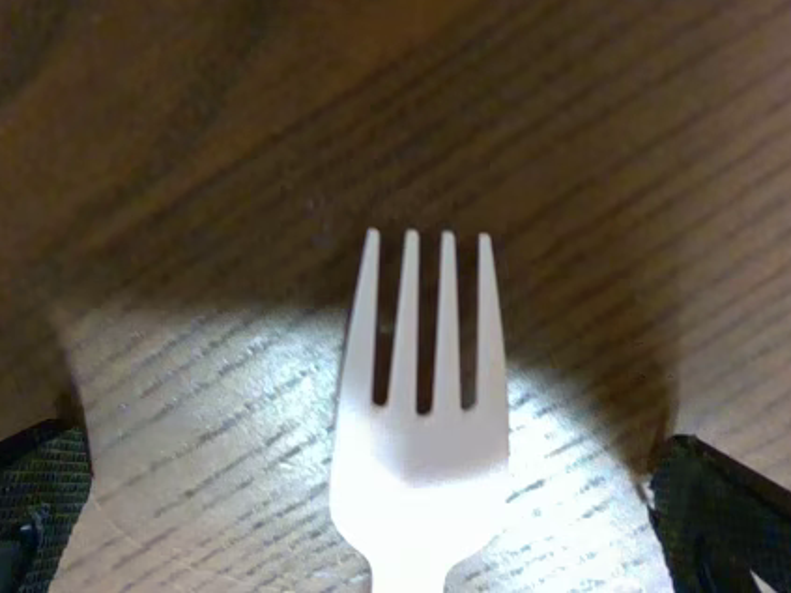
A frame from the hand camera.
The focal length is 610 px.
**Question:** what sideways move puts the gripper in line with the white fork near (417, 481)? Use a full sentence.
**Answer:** Measured left/right from the fingertips, the white fork sits 0.3 inches right.

